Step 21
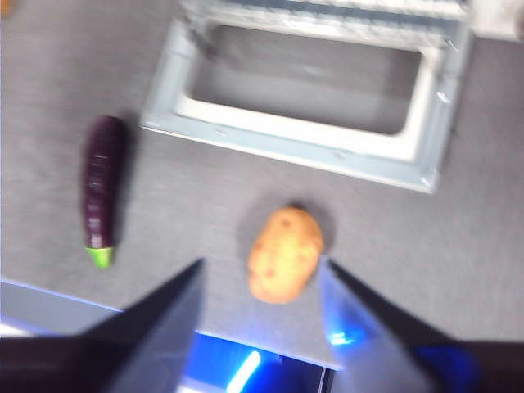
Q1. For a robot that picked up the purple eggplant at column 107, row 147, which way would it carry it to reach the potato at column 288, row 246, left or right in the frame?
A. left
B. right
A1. B.

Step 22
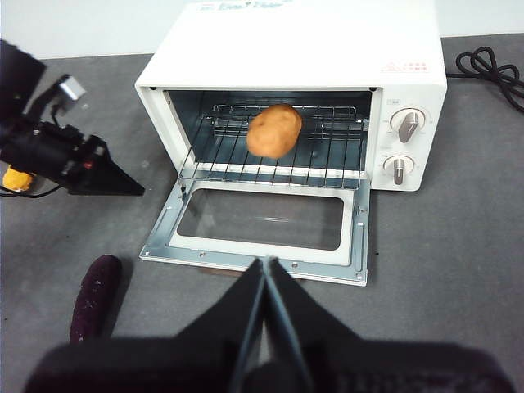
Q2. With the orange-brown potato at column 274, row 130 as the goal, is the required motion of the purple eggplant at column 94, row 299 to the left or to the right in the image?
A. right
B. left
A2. A.

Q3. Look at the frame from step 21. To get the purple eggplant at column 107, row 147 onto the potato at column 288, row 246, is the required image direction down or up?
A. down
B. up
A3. A.

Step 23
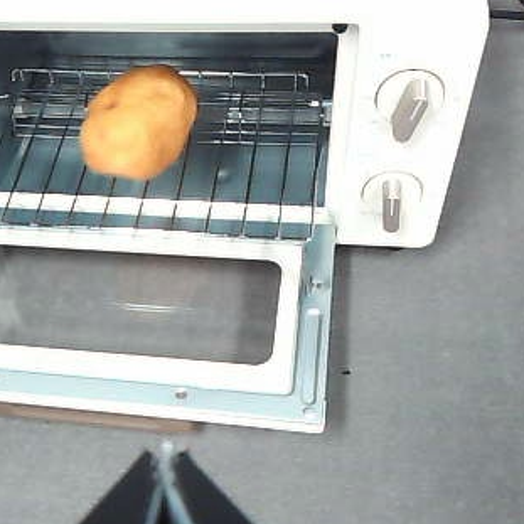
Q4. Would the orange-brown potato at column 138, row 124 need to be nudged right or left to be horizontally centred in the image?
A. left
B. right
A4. B.

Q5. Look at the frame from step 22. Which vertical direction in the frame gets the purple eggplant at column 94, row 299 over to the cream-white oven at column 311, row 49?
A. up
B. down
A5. A.

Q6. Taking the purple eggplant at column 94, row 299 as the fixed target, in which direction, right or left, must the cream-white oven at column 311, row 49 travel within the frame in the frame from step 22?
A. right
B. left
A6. B.

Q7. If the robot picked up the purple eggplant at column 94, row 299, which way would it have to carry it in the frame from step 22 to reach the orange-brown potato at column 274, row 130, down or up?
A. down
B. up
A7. B.

